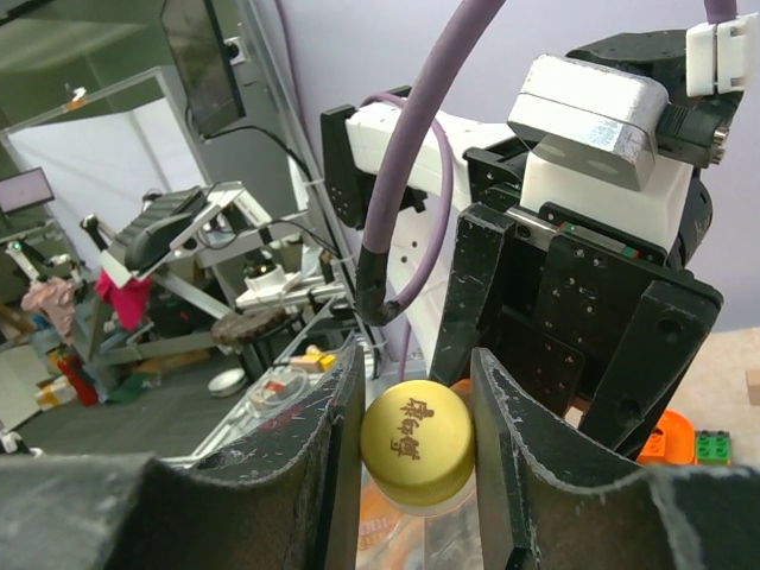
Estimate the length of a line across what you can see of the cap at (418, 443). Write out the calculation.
Physical size ≈ 2.9 cm
Edges: (418, 380), (418, 506)
Size in pixels = 506 − 380 = 126 px
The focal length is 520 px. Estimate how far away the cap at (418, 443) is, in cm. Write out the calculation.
Distance = focal length × physical size / size in pixels = 520 × 2.9 / 126 = 12.0 cm
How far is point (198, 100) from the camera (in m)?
0.795
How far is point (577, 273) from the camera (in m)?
0.190
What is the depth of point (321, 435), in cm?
8.6
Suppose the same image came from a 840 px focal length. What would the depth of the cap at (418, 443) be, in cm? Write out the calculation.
Distance = focal length × physical size / size in pixels = 840 × 2.9 / 126 = 19.3 cm
